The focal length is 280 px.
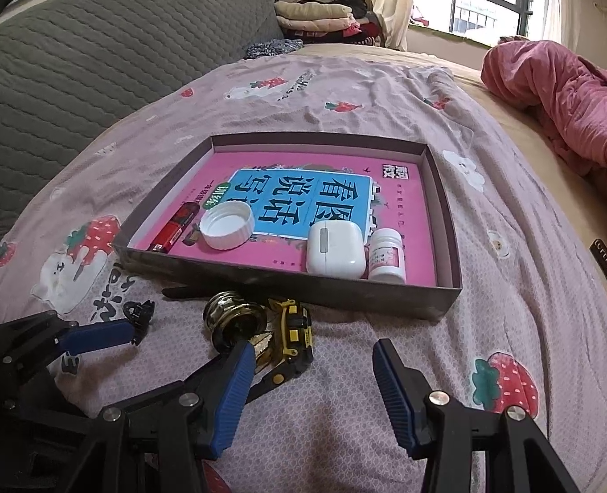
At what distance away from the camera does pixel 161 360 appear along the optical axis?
180 mm

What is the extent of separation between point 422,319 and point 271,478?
156mm

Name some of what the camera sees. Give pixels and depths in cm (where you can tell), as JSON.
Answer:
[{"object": "black-and-yellow watch", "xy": [294, 336], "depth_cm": 15.7}, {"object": "shallow grey box", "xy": [292, 282], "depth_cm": 18.6}, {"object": "grey quilted headboard", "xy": [74, 75]}]

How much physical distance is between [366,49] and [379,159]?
4.550 feet

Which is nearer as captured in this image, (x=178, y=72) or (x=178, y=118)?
(x=178, y=118)

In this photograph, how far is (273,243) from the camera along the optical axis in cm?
24.0

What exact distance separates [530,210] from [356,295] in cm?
28.1

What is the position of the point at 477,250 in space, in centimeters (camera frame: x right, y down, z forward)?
(16.1, 0.0, 21.8)

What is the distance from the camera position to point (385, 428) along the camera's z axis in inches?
5.39

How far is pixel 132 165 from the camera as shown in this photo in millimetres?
388

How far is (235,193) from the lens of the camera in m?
0.30

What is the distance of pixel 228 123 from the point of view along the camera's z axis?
1.539 ft

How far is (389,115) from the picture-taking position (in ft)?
1.51

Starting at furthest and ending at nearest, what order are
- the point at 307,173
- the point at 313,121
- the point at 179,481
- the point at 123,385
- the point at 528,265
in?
the point at 313,121 > the point at 307,173 > the point at 528,265 > the point at 123,385 > the point at 179,481

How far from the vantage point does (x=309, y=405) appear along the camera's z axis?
6.00 inches

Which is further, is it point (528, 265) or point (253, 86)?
point (253, 86)

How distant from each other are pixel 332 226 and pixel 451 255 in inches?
3.85

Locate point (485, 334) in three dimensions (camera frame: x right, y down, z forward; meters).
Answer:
(0.139, 0.064, 0.167)
